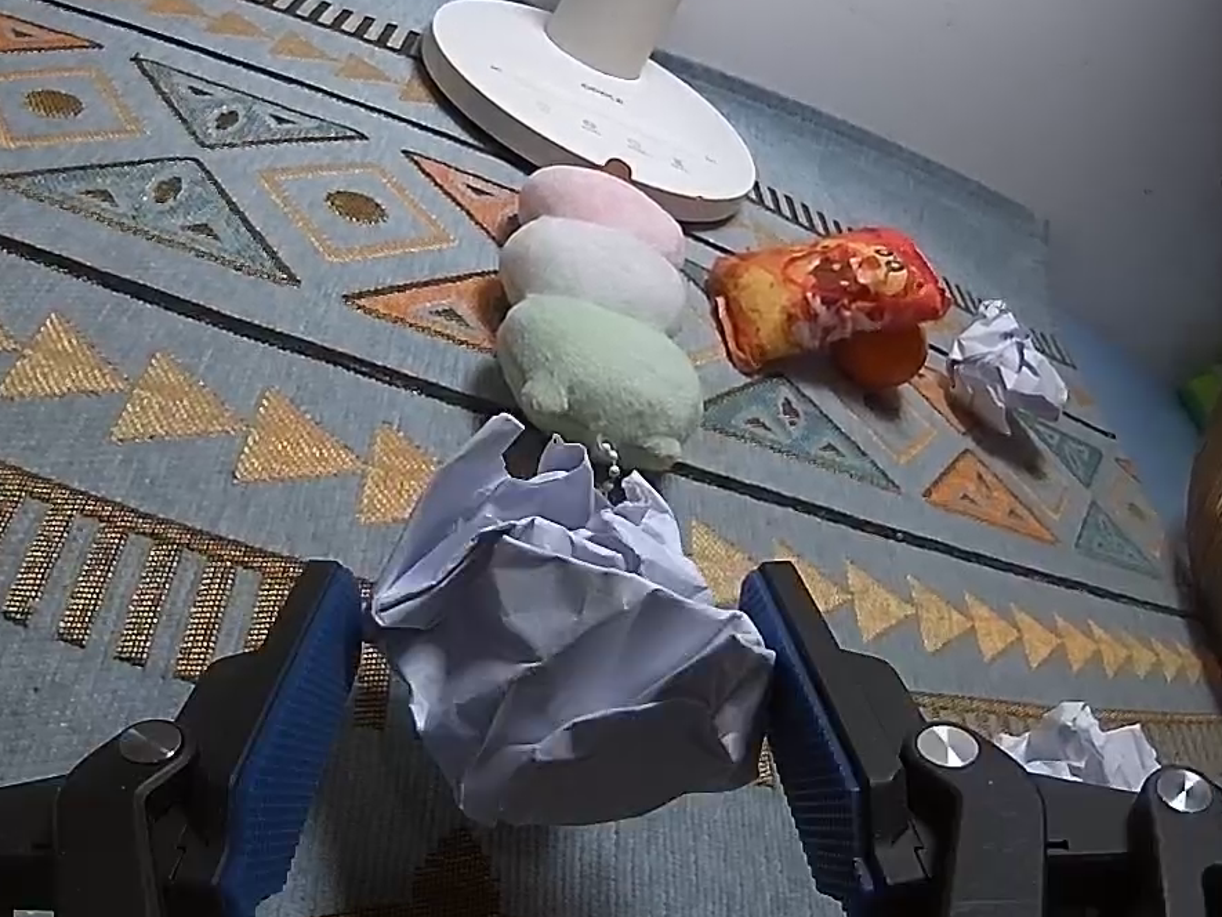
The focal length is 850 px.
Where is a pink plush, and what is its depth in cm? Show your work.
Position in the image: (587, 195)
Endpoints: (522, 186), (679, 228)
Apparent size = sqrt((679 - 522)**2 + (228 - 186)**2) = 163 px
Physical size ~ 5.1 cm
Distance = focal length * physical size / apparent size = 850 * 5.1 / 163 = 26.6 cm
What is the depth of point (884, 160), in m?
0.47
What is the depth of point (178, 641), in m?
0.13
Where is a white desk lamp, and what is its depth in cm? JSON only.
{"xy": [564, 83], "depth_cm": 34.2}
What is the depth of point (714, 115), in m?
0.40
